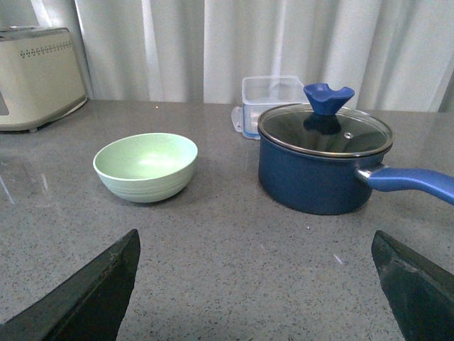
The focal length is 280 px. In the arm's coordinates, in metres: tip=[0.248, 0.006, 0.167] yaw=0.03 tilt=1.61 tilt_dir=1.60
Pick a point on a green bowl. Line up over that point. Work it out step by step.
Green bowl: pixel (145, 167)
Going straight down, the gripper lands: below the picture
Error right in the picture ≈ -0.134 m
Error up in the picture ≈ 0.294 m
Picture right, in the arm's axes = (cos(yaw), sin(yaw)) = (cos(0.03), sin(0.03)) = (1.000, 0.030)
Picture up, in the arm's axes = (-sin(yaw), cos(yaw)) = (-0.030, 1.000)
Move = error right * picture right + error up * picture up = -0.134 * (1.000, 0.030) + 0.294 * (-0.030, 1.000) = (-0.143, 0.290) m
New position = tip + move = (0.248, 0.006) + (-0.143, 0.290) = (0.105, 0.296) m
Length of the move = sqrt((-0.143)^2 + 0.290^2) = 0.323 m
Lined up to begin with (within 0.02 m)? 0.323 >= 0.02, so no
